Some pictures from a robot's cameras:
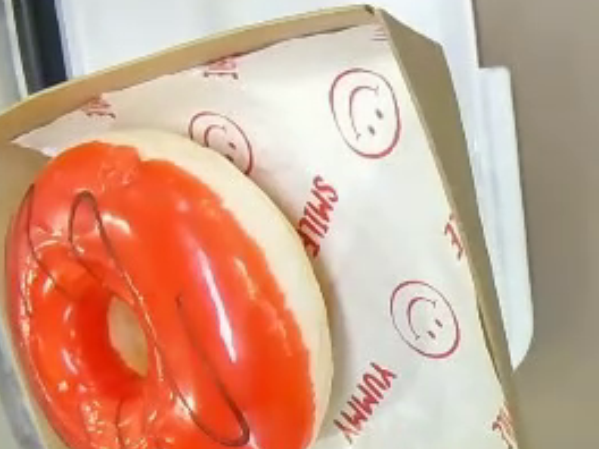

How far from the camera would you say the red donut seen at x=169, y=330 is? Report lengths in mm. 166
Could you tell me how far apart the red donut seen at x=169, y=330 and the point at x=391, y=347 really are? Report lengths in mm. 47
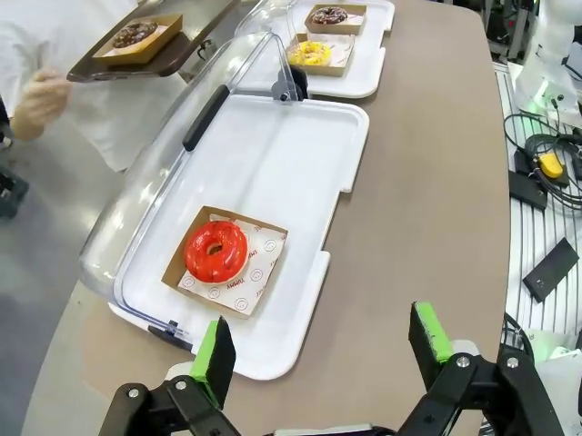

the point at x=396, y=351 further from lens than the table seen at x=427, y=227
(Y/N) N
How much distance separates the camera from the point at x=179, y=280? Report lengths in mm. 424
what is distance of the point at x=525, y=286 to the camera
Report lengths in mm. 550
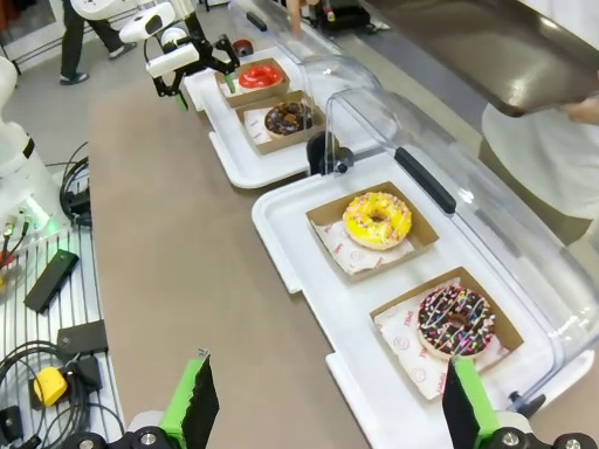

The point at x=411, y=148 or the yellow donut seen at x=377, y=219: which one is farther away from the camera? yellow donut seen at x=377, y=219
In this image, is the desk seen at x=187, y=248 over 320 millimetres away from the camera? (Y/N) Y
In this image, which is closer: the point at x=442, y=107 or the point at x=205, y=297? point at x=205, y=297
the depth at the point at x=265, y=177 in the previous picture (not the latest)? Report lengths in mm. 514
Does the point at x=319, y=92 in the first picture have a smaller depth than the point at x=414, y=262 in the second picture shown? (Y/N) Y
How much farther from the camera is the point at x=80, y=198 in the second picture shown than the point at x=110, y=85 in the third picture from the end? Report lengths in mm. 1406
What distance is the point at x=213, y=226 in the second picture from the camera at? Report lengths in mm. 434
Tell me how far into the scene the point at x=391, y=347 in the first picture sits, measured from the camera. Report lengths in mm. 172
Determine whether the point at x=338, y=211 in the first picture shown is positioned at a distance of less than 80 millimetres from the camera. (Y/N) N
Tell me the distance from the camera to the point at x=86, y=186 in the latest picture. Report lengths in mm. 919
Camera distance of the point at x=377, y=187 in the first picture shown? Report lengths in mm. 160
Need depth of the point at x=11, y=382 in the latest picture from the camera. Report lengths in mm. 631
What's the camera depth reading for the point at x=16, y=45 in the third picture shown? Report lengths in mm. 3005
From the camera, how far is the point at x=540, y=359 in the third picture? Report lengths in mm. 431
